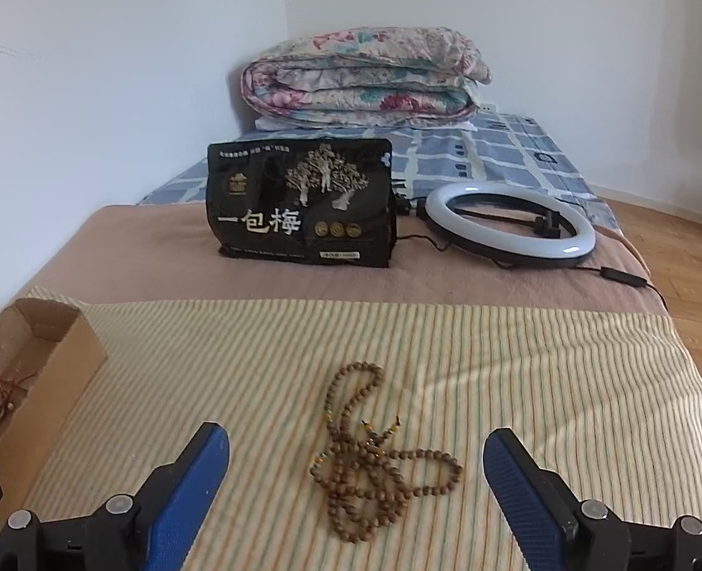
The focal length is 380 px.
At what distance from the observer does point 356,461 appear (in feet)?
0.817

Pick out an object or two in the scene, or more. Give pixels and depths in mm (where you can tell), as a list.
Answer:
- black snack bag [302, 202]: 444 mm
- folded quilt [361, 77]: 1030 mm
- ring light [508, 226]
- long brown bead necklace [374, 460]

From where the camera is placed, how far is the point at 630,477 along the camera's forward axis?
0.208m

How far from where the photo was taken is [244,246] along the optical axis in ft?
1.583

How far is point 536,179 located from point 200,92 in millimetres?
920

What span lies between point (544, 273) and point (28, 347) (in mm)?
656

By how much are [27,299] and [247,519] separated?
377 mm

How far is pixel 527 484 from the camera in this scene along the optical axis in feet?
0.252

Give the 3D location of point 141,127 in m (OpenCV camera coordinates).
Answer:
(-0.494, -0.389, 0.765)

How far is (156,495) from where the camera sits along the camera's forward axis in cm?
7.1

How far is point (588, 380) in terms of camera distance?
0.942 feet

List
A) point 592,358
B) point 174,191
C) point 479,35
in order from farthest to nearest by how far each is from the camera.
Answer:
point 479,35
point 174,191
point 592,358

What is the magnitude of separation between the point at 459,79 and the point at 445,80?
0.042m

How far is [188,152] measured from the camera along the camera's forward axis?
3.143 ft

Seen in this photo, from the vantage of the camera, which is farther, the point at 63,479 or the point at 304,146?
the point at 304,146

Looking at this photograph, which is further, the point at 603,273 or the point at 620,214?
the point at 620,214

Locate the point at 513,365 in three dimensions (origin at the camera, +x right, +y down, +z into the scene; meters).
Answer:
(0.142, 0.067, 0.309)

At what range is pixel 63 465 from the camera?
0.795 ft
